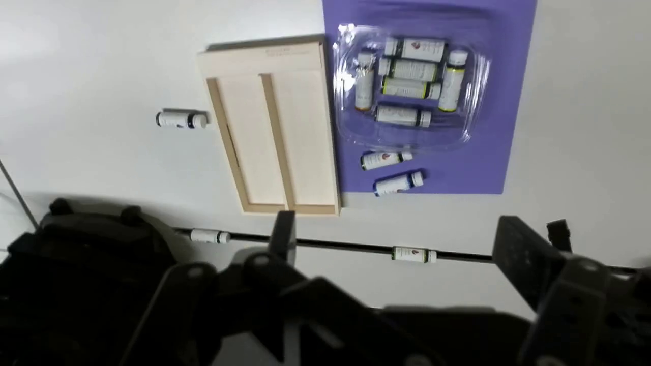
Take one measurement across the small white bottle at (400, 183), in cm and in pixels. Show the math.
Real size ≈ 7.9 cm
Edge pixels: (374, 190), (423, 178)
Size in the image = √((423 − 374)² + (190 − 178)²) = 50 px
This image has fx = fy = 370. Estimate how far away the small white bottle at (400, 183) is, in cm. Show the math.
Depth = focal length × real size / size in the image = 370 × 7.9 / 50 = 58.5 cm
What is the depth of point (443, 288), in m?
0.726
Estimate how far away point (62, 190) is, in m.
0.757
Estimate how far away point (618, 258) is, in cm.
62.3
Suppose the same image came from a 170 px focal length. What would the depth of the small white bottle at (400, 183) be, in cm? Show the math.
Depth = focal length × real size / size in the image = 170 × 7.9 / 50 = 26.9 cm
